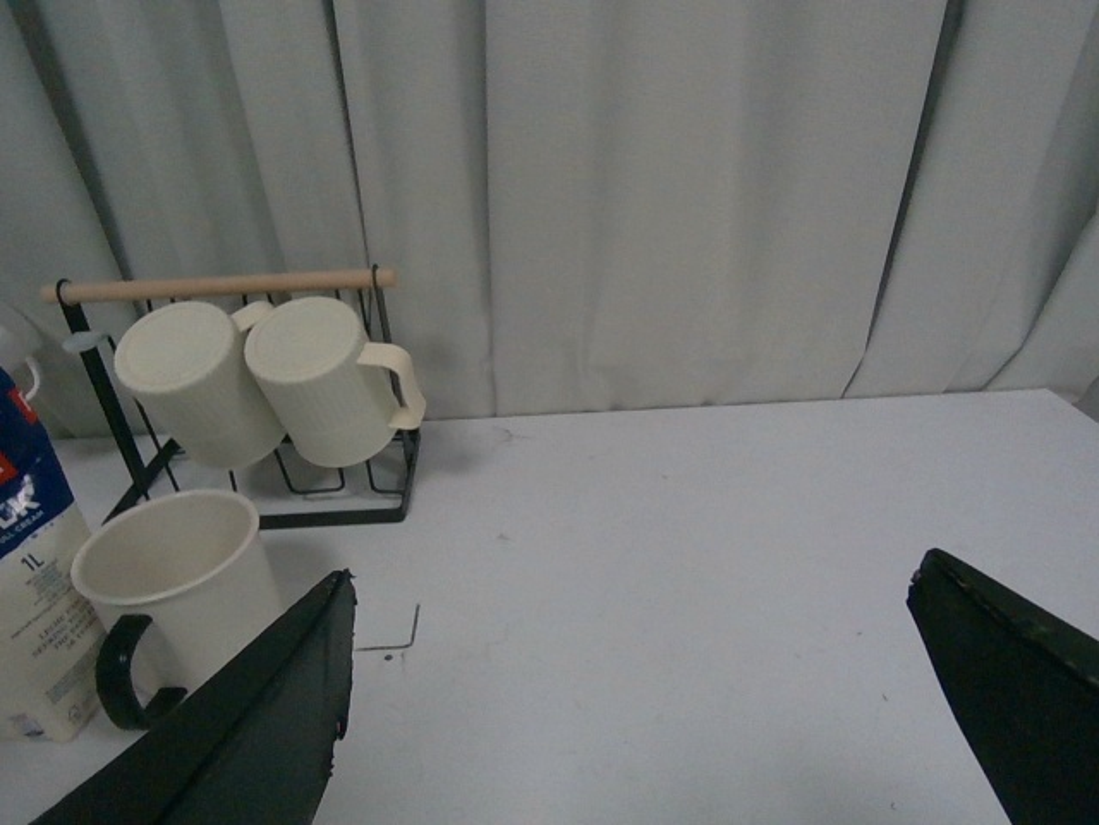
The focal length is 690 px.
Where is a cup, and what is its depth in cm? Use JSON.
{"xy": [311, 356], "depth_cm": 42.2}
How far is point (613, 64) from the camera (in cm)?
47.1
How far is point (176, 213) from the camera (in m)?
0.50
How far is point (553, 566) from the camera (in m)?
0.48
